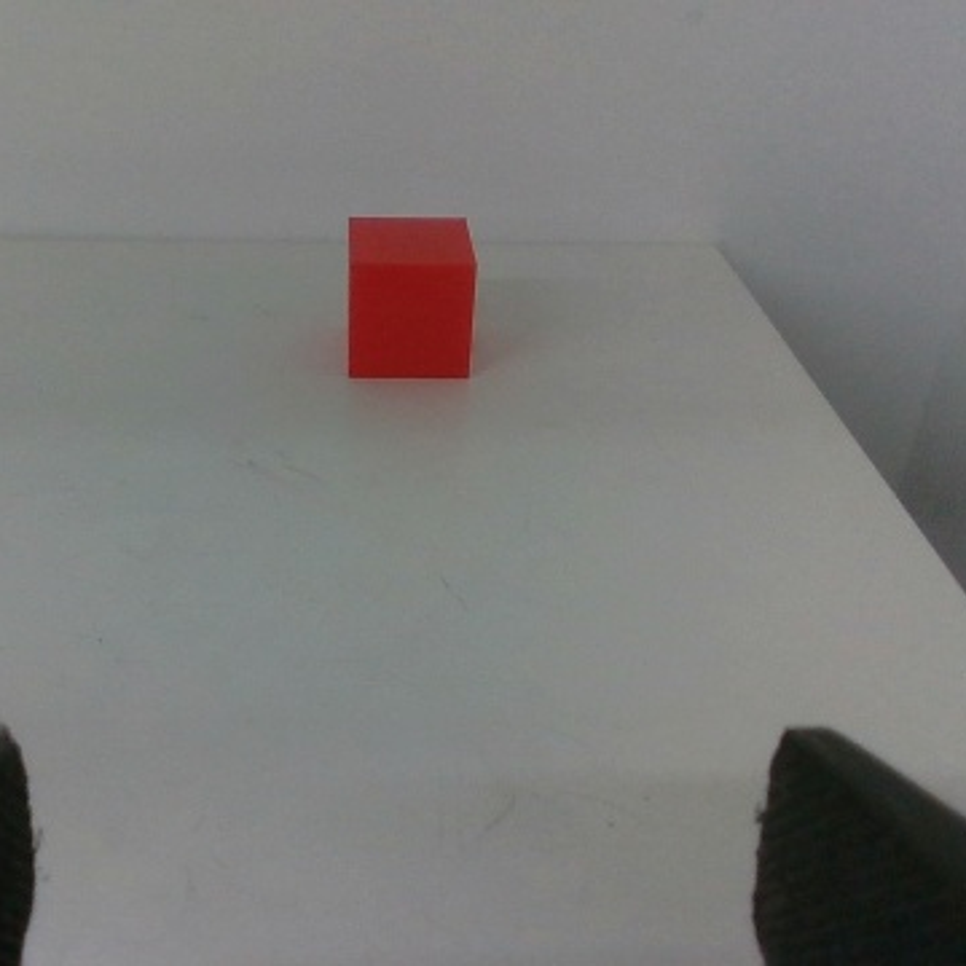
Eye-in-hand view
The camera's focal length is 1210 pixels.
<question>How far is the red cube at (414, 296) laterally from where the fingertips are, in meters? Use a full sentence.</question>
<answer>The off-center distance of the red cube at (414, 296) from the gripper centerline is 0.023 m right.</answer>
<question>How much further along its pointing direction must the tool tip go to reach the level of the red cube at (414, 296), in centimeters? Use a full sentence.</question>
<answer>The along-axis distance from the fingertips to the red cube at (414, 296) works out to 37.1 cm.</answer>
